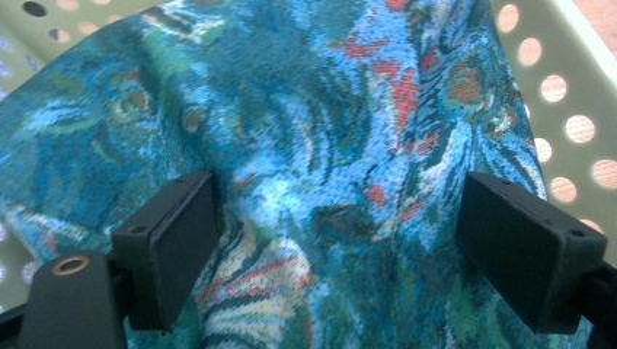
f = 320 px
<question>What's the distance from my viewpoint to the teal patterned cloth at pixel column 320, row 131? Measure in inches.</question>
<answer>Around 3.6 inches</answer>
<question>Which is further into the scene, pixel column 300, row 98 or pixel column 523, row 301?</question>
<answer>Pixel column 300, row 98</answer>
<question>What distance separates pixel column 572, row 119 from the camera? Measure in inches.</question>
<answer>Around 3.8 inches</answer>
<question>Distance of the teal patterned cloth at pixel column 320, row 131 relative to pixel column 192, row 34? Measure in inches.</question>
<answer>Around 2.1 inches</answer>
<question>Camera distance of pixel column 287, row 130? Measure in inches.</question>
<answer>Around 3.6 inches</answer>
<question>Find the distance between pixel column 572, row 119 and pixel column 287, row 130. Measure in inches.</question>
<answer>Around 3.5 inches</answer>
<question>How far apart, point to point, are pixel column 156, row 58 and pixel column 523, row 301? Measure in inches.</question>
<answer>Around 4.6 inches</answer>
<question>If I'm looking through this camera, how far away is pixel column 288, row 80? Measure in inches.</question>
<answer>Around 3.7 inches</answer>
